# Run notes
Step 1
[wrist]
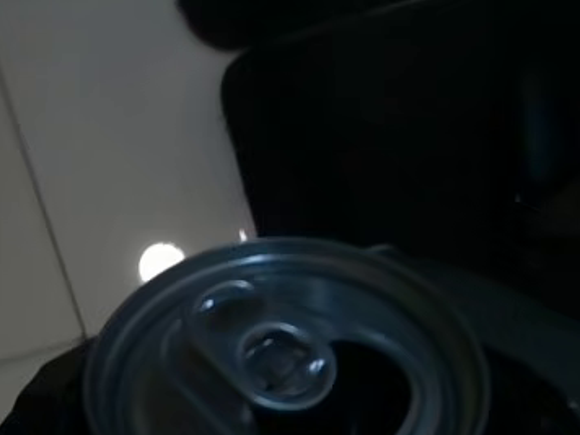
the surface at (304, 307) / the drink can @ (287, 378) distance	0.011 m.
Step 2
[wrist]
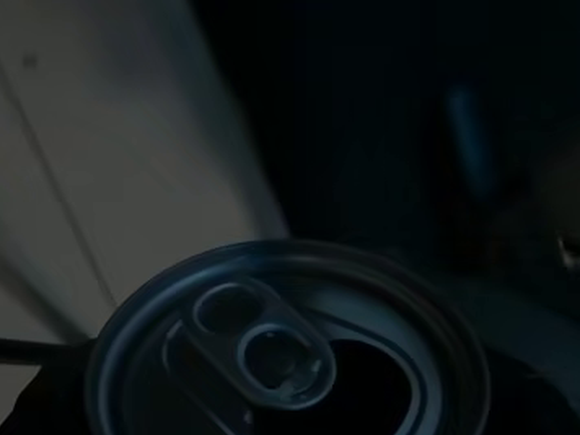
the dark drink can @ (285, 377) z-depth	0.075 m.
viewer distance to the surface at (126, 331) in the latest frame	0.079 m.
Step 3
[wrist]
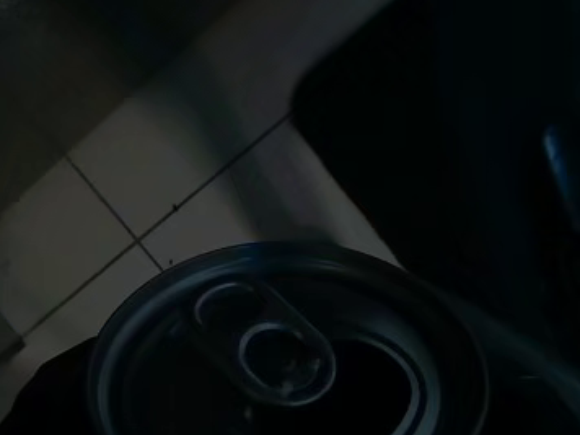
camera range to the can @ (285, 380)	0.076 m.
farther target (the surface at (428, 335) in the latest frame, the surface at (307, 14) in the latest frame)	The surface at (307, 14) in the latest frame.
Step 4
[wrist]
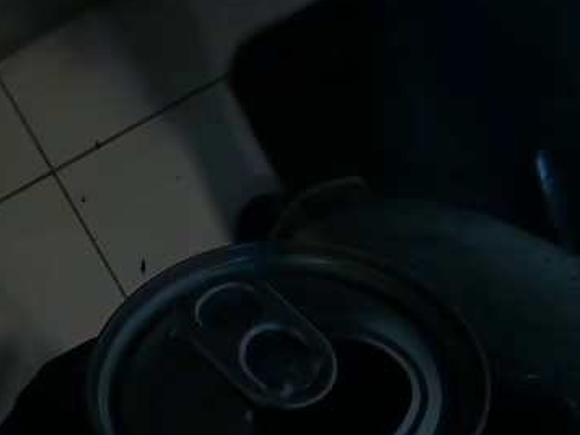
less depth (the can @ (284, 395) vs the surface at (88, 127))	The can @ (284, 395).
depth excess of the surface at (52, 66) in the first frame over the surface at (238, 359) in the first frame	0.235 m.
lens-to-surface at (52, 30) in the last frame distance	0.522 m.
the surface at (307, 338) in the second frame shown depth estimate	0.077 m.
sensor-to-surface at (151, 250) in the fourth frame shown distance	0.549 m.
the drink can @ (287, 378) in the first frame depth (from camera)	0.079 m.
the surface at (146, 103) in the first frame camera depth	0.311 m.
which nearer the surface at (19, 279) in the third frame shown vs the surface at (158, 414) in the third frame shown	The surface at (158, 414) in the third frame shown.
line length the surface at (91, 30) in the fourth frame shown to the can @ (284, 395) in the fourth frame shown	0.513 m.
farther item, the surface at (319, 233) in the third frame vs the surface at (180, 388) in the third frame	The surface at (319, 233) in the third frame.
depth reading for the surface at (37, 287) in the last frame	0.543 m.
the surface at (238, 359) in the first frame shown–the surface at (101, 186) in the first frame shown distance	0.259 m.
